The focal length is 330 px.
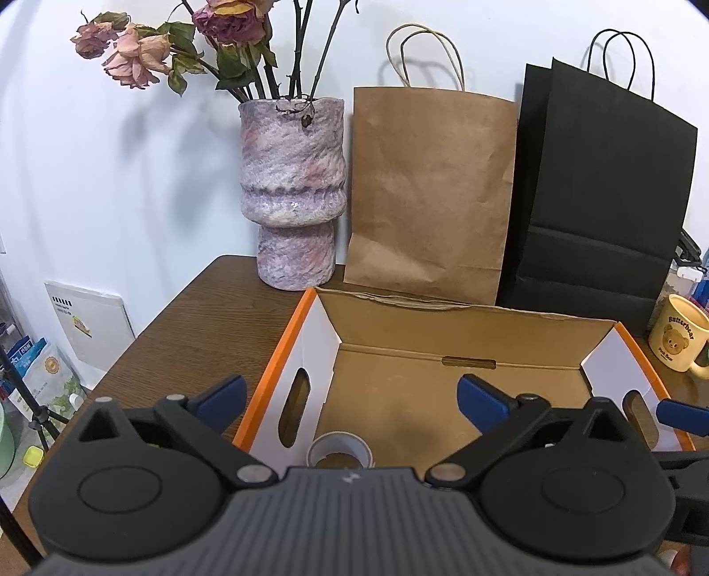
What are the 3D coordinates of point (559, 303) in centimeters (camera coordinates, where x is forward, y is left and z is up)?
(36.5, -26.6, -1.1)

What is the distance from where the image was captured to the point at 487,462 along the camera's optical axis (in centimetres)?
6.2

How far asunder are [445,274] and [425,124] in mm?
189

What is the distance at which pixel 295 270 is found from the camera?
41.2 centimetres

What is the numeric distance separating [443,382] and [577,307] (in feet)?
0.75

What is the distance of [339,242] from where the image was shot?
473 millimetres

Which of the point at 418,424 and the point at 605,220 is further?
the point at 605,220

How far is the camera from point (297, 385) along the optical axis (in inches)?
9.21

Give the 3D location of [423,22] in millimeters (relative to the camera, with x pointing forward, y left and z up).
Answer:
(316, -94, 358)

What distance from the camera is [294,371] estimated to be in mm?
235

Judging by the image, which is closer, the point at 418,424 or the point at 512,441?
the point at 512,441

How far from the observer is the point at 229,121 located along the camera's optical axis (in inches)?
16.93

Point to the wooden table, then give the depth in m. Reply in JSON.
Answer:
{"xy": [186, 328], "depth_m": 0.352}

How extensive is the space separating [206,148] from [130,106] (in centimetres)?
20.2

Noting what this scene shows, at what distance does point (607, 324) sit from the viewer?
0.895 ft

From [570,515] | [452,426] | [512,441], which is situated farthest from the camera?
[452,426]

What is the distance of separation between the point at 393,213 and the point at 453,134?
0.412 ft

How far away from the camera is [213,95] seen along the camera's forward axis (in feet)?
1.35
